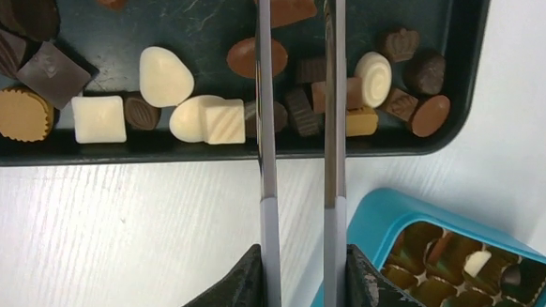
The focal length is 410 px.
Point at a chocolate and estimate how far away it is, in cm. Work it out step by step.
Pixel: (51, 74)
Edge pixels: (39, 94), (68, 58)
Span in pixels = √((68 − 39)² + (94 − 58)²) = 46 px
Physical span ≈ 2.5 cm
Distance from the camera = focal length × physical span / span in pixels = 410 × 2.5 / 46 = 22.3 cm
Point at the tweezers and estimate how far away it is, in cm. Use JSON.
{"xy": [335, 246], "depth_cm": 12.4}
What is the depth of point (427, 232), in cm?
31.8
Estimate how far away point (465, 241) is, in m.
0.343
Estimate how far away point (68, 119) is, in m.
0.244
